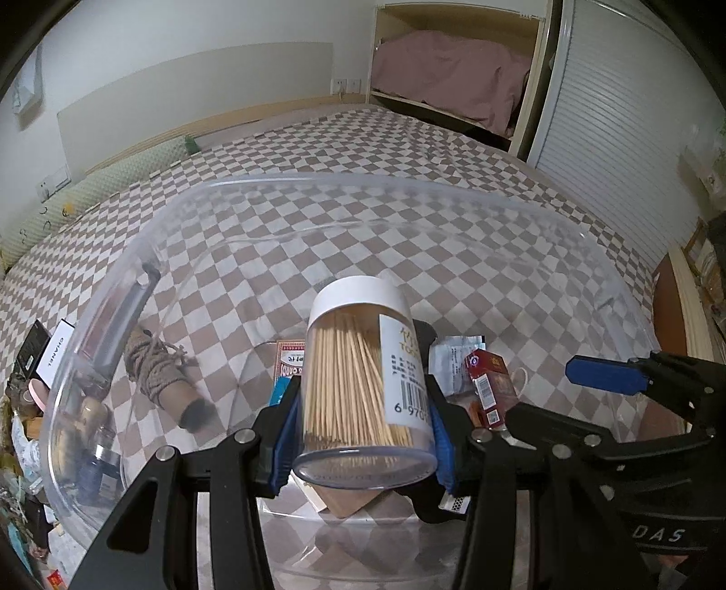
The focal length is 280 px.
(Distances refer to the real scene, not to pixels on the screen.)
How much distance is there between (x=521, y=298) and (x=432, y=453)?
0.41 m

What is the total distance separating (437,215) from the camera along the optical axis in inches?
8.83

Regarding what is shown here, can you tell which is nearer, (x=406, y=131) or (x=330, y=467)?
(x=330, y=467)

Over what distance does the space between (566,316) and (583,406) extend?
16.3 centimetres

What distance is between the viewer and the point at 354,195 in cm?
21.0

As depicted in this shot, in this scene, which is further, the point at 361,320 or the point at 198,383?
the point at 198,383

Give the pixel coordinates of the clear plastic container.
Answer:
(318, 182)

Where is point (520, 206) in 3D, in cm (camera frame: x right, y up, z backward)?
(14.5, 9.5, -21.0)

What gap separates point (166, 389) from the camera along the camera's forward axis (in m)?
0.24

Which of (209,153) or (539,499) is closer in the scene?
(539,499)

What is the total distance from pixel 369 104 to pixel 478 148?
660mm

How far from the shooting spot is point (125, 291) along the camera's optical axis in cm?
13.2

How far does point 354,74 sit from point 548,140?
928 mm

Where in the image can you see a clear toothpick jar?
(363, 381)

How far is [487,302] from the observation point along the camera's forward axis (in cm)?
39.4

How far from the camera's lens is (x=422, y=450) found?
2.97 inches

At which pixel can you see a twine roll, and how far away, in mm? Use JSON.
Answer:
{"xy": [159, 372], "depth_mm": 249}

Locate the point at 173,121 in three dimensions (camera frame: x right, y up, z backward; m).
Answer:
(-0.690, 0.703, -0.682)

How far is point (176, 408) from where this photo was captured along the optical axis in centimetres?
23.8

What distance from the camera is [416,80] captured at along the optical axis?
0.88 metres
